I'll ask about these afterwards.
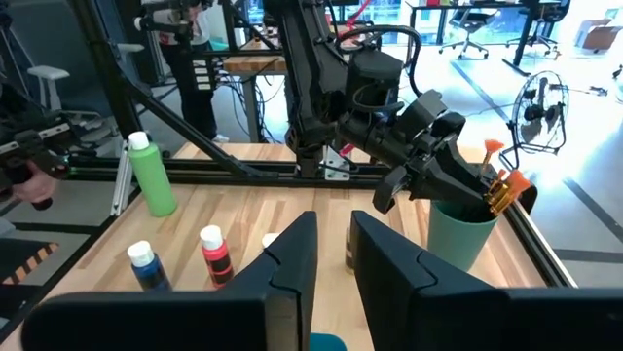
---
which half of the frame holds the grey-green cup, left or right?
right

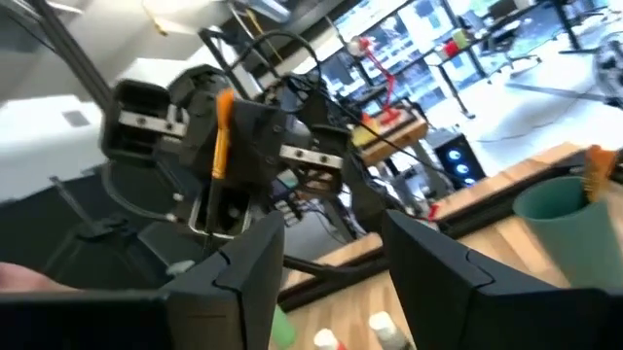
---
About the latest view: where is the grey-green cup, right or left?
right

